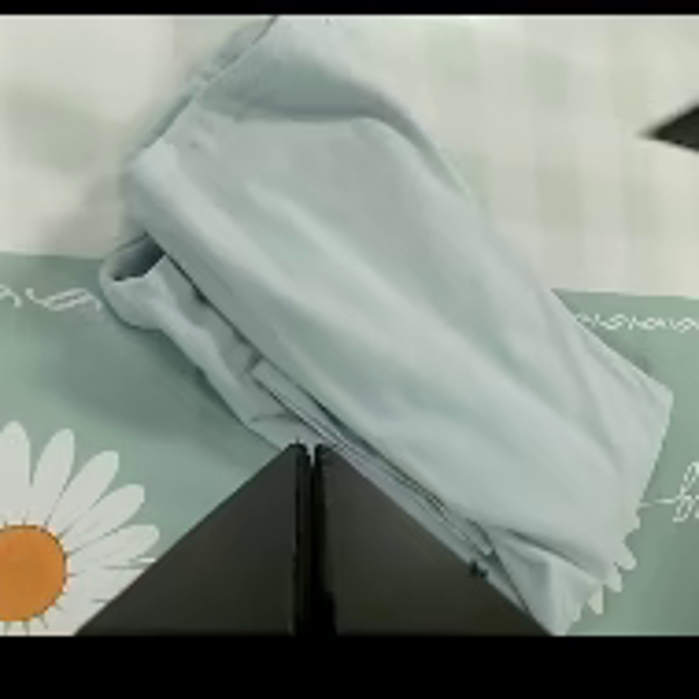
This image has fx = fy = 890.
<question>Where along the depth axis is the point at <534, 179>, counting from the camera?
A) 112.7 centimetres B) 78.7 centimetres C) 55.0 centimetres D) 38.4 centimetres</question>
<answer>C) 55.0 centimetres</answer>
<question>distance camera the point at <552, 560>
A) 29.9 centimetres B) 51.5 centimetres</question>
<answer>B) 51.5 centimetres</answer>
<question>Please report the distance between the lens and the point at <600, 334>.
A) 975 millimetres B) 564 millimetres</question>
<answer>B) 564 millimetres</answer>
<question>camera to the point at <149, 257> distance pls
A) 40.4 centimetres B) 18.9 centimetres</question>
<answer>A) 40.4 centimetres</answer>
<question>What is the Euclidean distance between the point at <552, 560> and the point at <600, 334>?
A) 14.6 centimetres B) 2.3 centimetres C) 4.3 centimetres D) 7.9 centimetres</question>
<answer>A) 14.6 centimetres</answer>
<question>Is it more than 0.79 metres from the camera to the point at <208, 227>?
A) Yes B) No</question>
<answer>B) No</answer>
